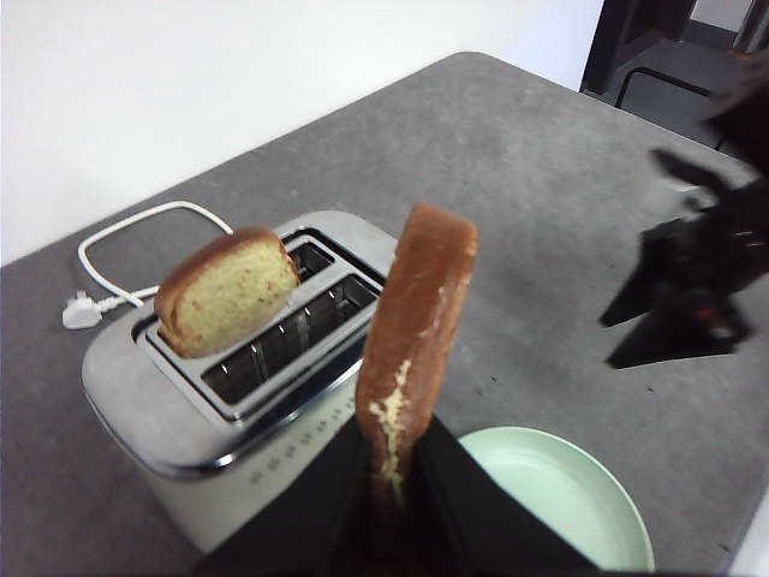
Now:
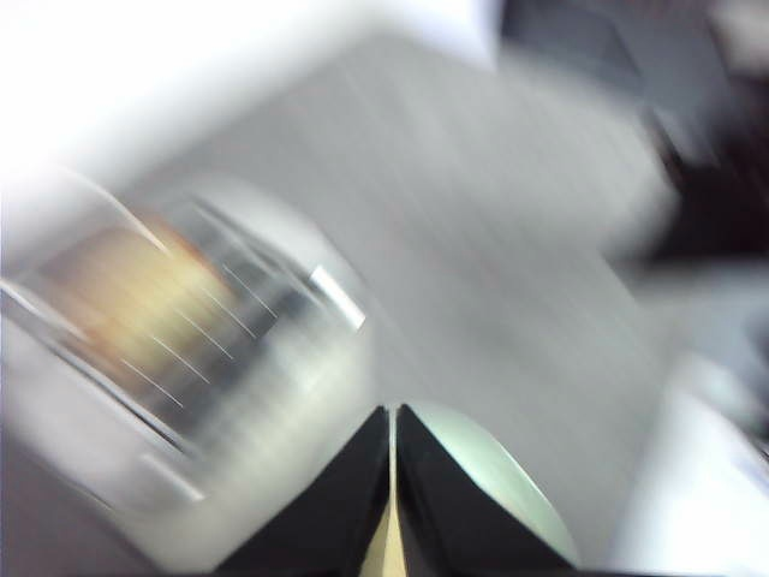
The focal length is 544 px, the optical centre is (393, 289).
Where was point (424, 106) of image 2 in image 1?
[519, 141]
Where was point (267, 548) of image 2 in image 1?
on the gripper
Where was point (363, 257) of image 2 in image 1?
hidden
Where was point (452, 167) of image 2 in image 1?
[544, 203]
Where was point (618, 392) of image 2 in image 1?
[719, 455]
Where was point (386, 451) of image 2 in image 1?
on the gripper
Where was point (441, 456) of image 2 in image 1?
on the gripper
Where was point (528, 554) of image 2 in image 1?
on the gripper
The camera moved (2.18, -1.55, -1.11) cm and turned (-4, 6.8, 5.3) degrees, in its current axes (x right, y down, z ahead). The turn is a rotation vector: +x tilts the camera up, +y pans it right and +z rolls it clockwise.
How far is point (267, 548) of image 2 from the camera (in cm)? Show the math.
Same point in image 1: it moves with the camera, so can't triangulate
Depth by eye ≈ 7.1 cm
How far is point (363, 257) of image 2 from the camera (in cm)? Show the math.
Same point in image 1: hidden, so can't triangulate
Depth by eye ≈ 69.9 cm
